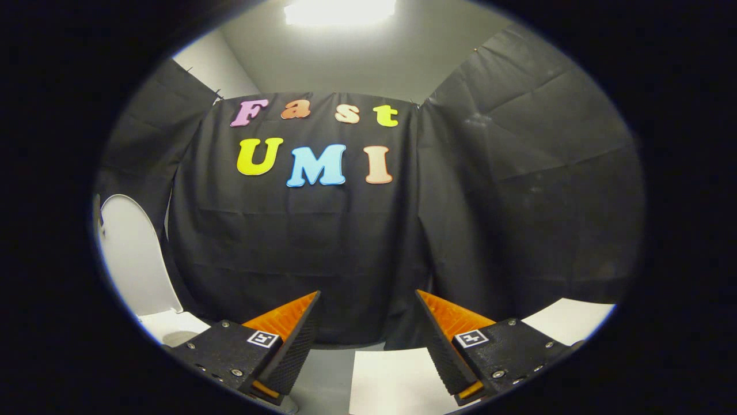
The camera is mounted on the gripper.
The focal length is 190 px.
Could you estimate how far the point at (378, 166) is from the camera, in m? 1.071 m
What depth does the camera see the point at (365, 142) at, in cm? 110.9 cm
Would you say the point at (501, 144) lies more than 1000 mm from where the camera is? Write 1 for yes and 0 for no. 0
